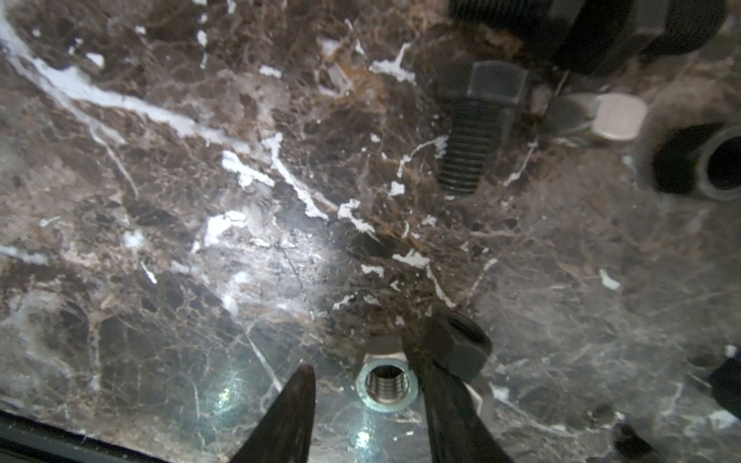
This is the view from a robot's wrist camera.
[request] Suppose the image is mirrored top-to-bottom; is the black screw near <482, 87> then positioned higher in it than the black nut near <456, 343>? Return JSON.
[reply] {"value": "no"}
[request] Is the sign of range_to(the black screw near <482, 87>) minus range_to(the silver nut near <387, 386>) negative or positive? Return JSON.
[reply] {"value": "negative"}
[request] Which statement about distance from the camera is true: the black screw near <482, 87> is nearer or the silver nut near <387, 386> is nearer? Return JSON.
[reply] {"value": "the black screw is nearer"}
